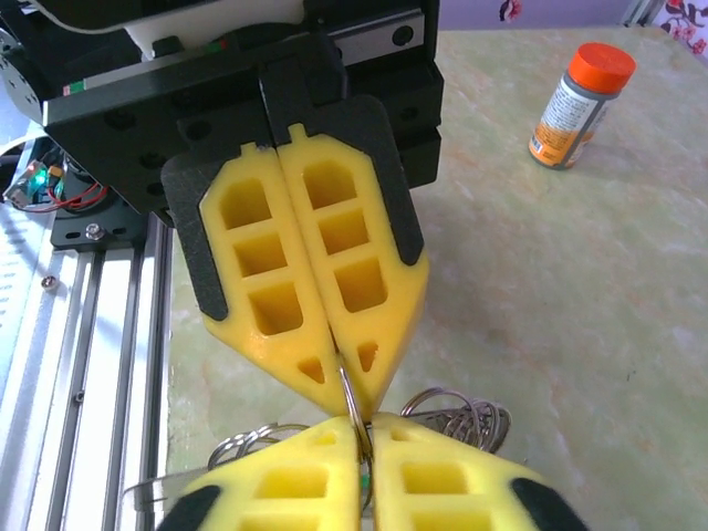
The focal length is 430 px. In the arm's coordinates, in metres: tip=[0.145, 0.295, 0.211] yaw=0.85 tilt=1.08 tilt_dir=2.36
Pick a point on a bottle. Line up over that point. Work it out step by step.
Bottle: at (601, 69)
Where the gripper would land: (332, 529)
Error right in the image ≈ 0.216 m
Error up in the image ≈ 0.320 m
Image right, in the arm's axes = (cos(yaw), sin(yaw)) = (cos(0.85), sin(0.85)) = (0.660, 0.751)
Image up, in the arm's axes = (-sin(yaw), cos(yaw)) = (-0.751, 0.660)
Move = error right · image right + error up · image up = 0.216 · (0.660, 0.751) + 0.320 · (-0.751, 0.660) = (-0.098, 0.373) m
New position = tip + move = (0.145, 0.295) + (-0.098, 0.373) = (0.047, 0.668) m
Distance to move = √((-0.098)² + 0.373²) = 0.386 m
Lined up before moving (within 0.02 m)? 0.386 ≥ 0.02, so no
